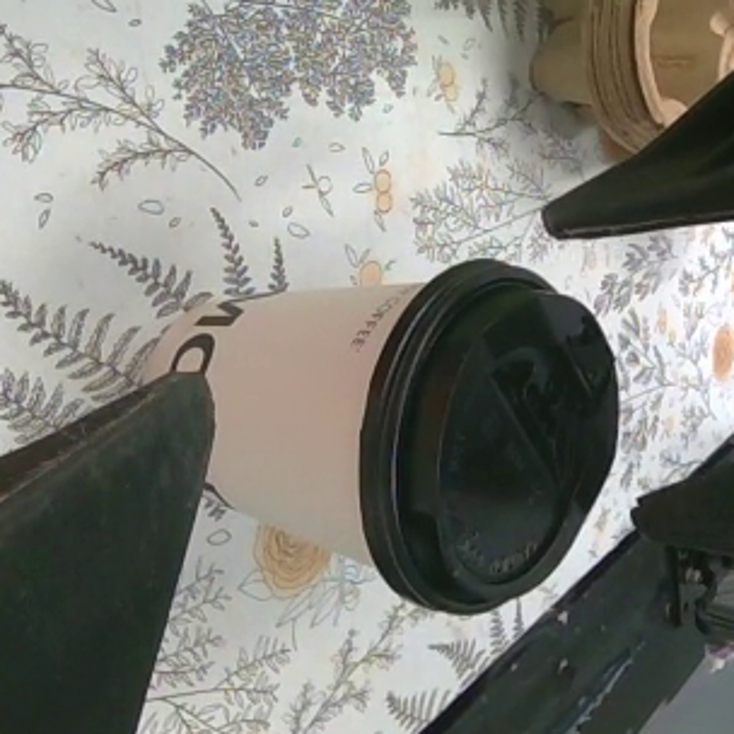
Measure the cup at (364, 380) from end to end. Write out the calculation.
Real size ~ 12.2 cm
Edges: (218, 304), (593, 500)
Size in pixels = sqrt((593 - 218)**2 + (500 - 304)**2) = 423 px
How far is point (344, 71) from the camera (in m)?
0.346
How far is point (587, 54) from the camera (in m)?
0.406
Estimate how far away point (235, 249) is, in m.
0.309
